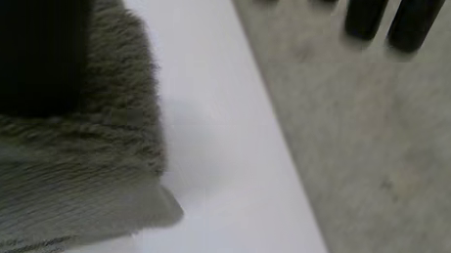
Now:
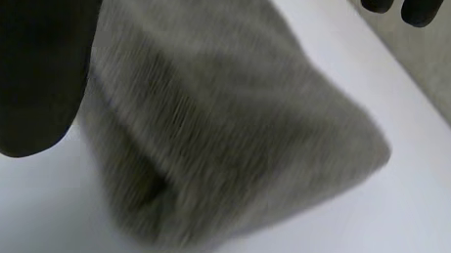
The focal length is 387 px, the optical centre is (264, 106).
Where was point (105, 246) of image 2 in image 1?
out of view
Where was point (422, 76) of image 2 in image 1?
[247, 12]
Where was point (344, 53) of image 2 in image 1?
out of view
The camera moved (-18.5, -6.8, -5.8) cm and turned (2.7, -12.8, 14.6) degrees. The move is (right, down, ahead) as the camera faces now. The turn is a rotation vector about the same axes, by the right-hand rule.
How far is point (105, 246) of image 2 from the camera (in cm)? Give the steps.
In image 1: out of view, so can't triangulate
Depth by eye ~ 23.8 cm
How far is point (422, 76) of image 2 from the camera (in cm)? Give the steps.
In image 1: (247, 12)
Lens distortion: small
Corrected for the turn = (247, 12) rotated by (-2.7, 12.8, -14.6) degrees = (312, 27)
Shift in x = 312 - 422 = -110 px
Pixels from centre = 312 - 264 = 48 px
Depth = (focal length * move right - pixels from centre * move ahead) / shift = (387 * (-18.5) - 48 * (-5.8)) / (-110) = (-7159.5 - (-278.4)) / (-110) = -6881.1 / (-110) = 62.6 cm
